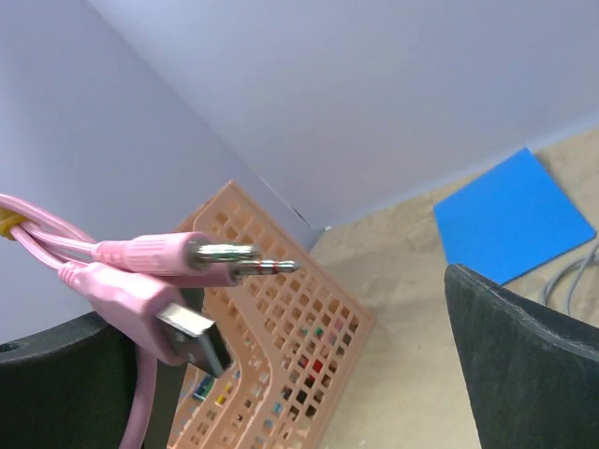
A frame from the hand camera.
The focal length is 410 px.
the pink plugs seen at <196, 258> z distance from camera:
9 centimetres
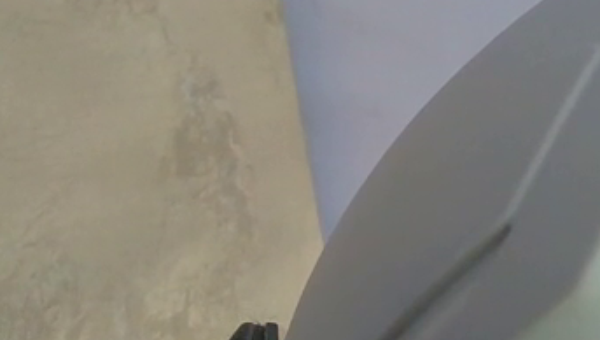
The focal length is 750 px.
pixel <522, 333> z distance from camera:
6 centimetres
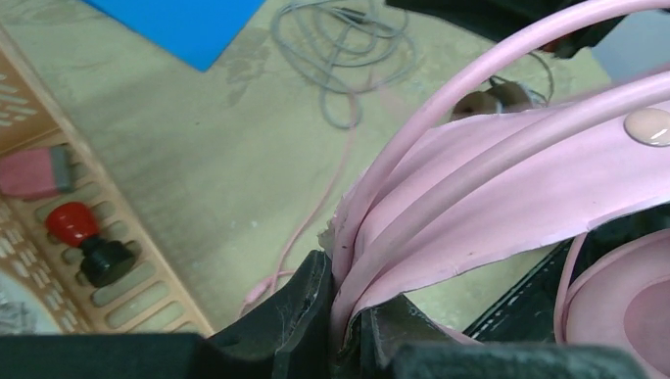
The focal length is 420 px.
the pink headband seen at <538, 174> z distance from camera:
9 centimetres
